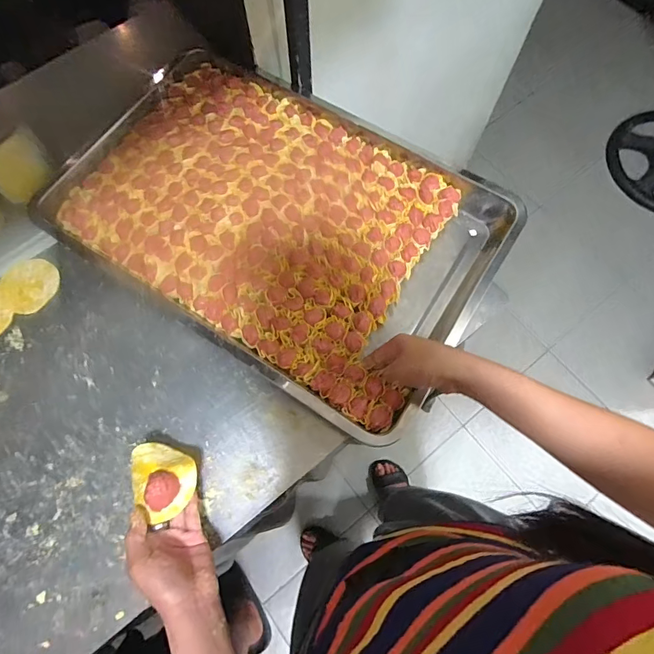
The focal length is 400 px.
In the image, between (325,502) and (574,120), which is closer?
(325,502)

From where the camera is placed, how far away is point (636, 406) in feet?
4.54

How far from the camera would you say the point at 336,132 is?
0.60m

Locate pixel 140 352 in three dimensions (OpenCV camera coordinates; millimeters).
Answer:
(-247, 34, 537)

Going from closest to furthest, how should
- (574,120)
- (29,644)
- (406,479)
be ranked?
1. (29,644)
2. (406,479)
3. (574,120)

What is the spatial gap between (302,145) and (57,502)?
0.57 meters

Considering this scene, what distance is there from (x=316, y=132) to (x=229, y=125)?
0.13m

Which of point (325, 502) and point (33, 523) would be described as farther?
point (325, 502)

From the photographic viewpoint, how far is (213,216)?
1.870ft

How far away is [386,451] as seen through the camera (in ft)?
4.11

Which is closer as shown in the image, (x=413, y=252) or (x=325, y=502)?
(x=413, y=252)

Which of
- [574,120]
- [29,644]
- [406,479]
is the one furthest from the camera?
[574,120]

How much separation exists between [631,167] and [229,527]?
188.7cm

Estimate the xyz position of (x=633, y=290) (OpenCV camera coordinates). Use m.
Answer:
(1.119, -0.132, 1.477)

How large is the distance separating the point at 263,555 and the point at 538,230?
60.13 inches

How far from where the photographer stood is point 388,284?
0.53 m

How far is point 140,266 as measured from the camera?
0.54m

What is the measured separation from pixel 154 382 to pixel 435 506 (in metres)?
0.41

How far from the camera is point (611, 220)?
1580 mm

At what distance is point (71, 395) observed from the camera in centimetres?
51.9

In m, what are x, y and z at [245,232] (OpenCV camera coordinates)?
(-0.113, -0.130, 0.560)

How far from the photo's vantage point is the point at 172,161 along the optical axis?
0.60m

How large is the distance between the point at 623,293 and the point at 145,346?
164.6 cm
